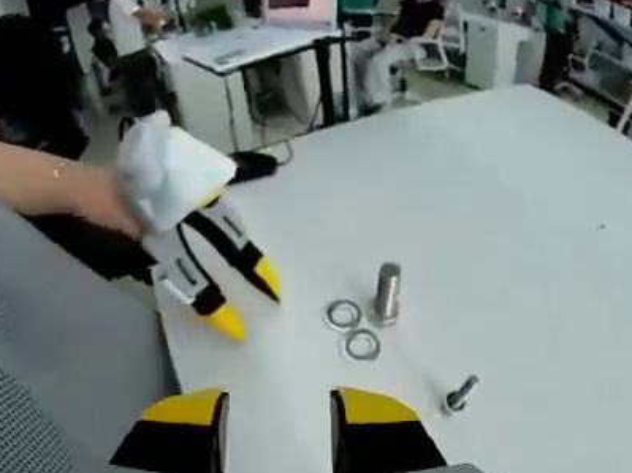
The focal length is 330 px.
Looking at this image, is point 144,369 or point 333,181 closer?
point 144,369

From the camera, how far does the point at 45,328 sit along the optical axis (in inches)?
7.10

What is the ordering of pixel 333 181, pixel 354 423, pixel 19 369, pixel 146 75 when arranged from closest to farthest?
pixel 354 423 → pixel 19 369 → pixel 333 181 → pixel 146 75

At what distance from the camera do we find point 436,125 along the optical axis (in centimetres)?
63.3

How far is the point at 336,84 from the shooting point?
2078 mm

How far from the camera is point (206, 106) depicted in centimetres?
197.4

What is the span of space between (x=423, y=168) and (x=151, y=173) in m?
0.425

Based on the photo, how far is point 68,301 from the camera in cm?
22.3

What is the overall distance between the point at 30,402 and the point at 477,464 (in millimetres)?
324

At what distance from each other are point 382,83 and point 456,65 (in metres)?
1.751

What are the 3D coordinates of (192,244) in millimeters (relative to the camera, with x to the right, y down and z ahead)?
(-160, 10, 415)

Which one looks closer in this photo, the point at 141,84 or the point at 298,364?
the point at 298,364

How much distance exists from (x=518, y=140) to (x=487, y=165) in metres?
0.171

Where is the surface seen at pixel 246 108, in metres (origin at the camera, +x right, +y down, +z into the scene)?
(-0.445, -0.863, 2.095)

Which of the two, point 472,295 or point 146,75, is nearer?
point 472,295

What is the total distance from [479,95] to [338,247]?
0.700 meters

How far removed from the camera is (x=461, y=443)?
0.217 meters

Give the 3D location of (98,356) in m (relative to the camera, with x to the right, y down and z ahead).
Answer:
(-0.178, 0.102, 0.224)

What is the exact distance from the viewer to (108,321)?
10.29 inches

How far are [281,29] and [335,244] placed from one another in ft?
1.942

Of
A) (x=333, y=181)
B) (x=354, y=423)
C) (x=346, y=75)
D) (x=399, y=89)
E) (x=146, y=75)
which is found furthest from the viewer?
(x=146, y=75)

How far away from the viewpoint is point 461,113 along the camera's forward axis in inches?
26.97

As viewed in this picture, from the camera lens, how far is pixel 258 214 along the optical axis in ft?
1.477
